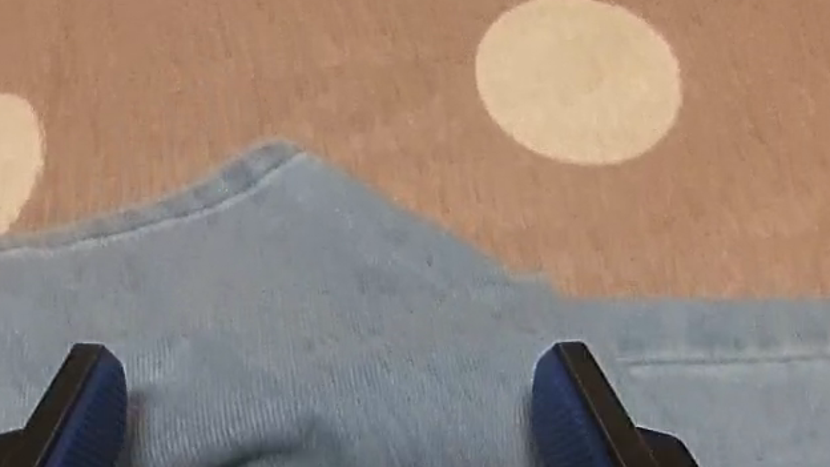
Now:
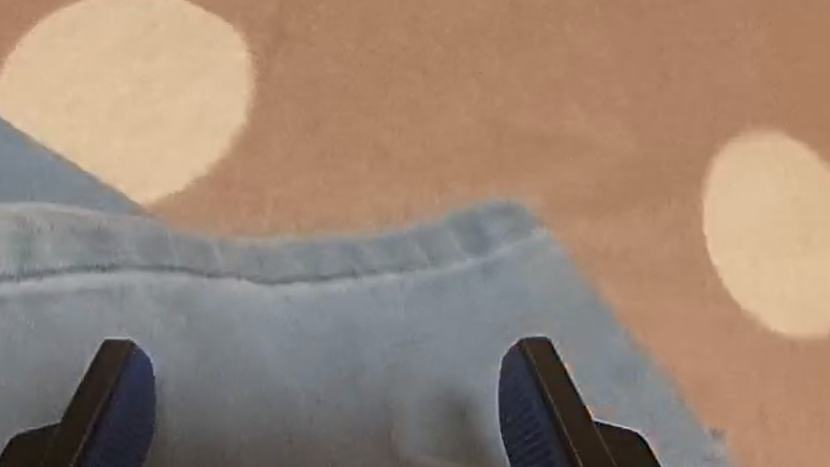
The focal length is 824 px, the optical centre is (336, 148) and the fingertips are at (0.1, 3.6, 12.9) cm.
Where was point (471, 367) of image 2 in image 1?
[251, 278]
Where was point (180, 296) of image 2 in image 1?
out of view
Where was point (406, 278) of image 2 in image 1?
[182, 221]
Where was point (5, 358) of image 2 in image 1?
out of view
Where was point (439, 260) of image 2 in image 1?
[212, 202]
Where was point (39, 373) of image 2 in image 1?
out of view
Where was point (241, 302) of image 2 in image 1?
[28, 266]
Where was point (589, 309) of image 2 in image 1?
[356, 196]
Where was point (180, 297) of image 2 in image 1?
out of view
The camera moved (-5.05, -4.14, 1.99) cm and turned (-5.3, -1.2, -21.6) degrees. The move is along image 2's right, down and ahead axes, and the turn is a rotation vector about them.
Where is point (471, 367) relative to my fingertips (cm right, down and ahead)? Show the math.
Match in image 1: (251, 278)
Lens distortion: small
Corrected for the turn = (251, 278) rotated by (5.3, 1.2, 21.6) degrees = (241, 166)
Shift in x = 241 - 471 = -230 px
Pixels from centre = 241 - 336 = -95 px
Depth = (focal length × move right - pixels from centre × move ahead) / shift = (824 × (-5.05) - (-95) × 1.99) / (-230) = (-4161.2 - (-189.05)) / (-230) = -3972.15 / (-230) = 17.3 cm
Right of the camera = (x - centre x) × depth / focal length = (471 - 336) × 17.3 / 824 = 2.8 cm
Down from the camera = (y - centre y) × depth / focal length = (367 - 148) × 17.3 / 824 = 4.6 cm
Offset = (right, down, depth) - fingertips = (2.8, 4.6, 17.3) - (0.1, 3.6, 12.9) = (2.7, 1.0, 4.4) cm
Between the fingers? no
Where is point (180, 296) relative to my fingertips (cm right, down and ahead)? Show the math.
Match in image 1: out of view, so can't triangulate
Depth by eye ≈ 15.0 cm
Right of the camera = (x - centre x) × depth / focal length = (180 - 336) × 15.0 / 824 = -2.8 cm
Down from the camera = (y - centre y) × depth / focal length = (296 - 148) × 15.0 / 824 = 2.7 cm
Offset = (right, down, depth) - fingertips = (-2.8, 2.7, 15.0) - (0.1, 3.6, 12.9) = (-2.9, -0.9, 2.1) cm
Between the fingers? no
